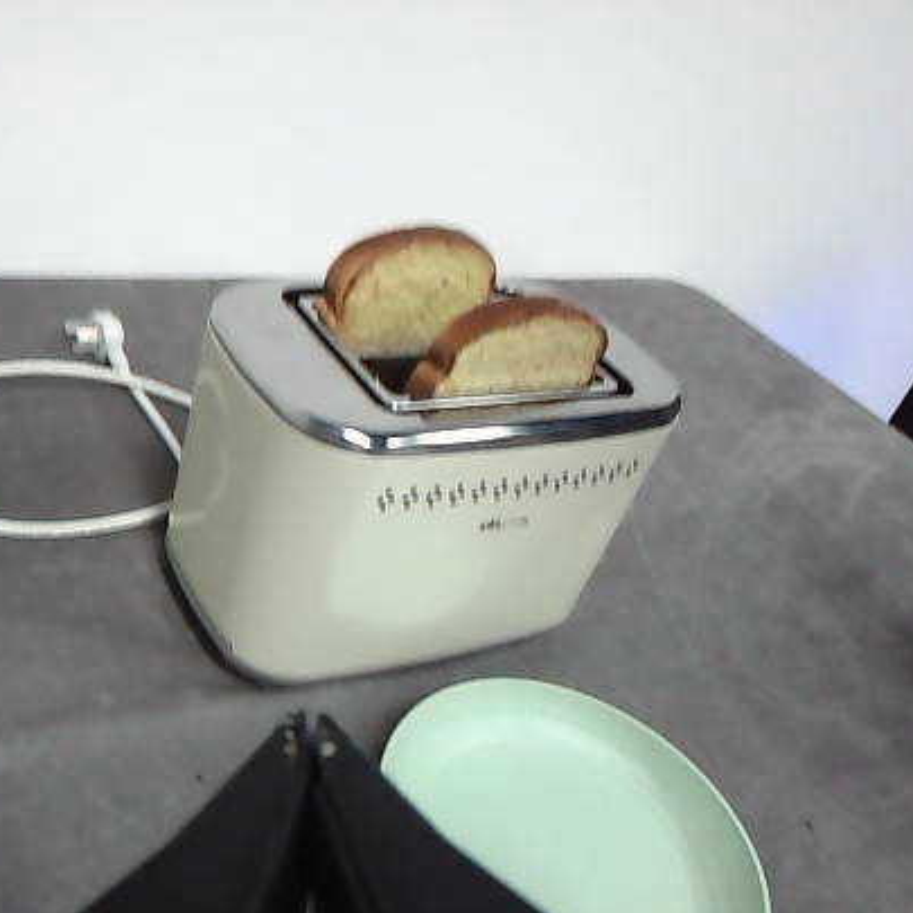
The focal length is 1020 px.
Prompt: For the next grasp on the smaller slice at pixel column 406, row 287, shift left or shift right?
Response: Right

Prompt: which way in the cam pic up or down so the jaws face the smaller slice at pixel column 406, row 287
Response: Up

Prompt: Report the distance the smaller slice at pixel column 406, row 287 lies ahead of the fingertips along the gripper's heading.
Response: 42.7 centimeters

